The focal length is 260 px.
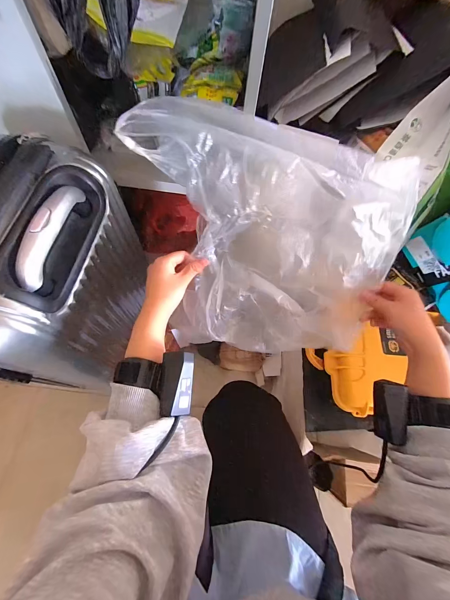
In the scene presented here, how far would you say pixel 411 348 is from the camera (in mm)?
341

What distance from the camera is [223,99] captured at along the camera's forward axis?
487mm

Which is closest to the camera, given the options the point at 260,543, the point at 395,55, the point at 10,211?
the point at 10,211

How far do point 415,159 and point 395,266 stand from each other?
0.937ft

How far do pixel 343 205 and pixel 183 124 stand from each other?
0.221 metres

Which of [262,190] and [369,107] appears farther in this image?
[369,107]

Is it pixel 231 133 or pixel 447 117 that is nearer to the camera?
pixel 231 133

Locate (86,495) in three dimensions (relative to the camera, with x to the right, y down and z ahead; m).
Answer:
(-0.126, 0.178, 0.234)

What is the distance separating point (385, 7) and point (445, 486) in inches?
25.70

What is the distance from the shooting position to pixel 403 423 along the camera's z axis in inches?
12.05

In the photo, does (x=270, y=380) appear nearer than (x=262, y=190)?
No

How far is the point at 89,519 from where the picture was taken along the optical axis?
21.6cm

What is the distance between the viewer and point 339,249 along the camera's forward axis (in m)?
0.355

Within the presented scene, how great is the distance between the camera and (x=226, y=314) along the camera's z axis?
14.63 inches

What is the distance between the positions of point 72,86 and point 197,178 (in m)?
0.353

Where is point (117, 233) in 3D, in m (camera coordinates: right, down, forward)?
(-0.185, -0.115, 0.440)

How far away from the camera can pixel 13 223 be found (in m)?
0.301

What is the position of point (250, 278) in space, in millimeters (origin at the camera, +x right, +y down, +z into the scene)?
(38, -32, 382)

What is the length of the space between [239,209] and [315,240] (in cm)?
11.7

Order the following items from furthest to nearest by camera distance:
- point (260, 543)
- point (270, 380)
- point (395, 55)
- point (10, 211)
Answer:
point (270, 380), point (395, 55), point (260, 543), point (10, 211)

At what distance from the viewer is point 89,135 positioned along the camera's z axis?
19.98 inches

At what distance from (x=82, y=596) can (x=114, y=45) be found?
1.490 ft

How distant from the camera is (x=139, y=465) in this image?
24.1 cm
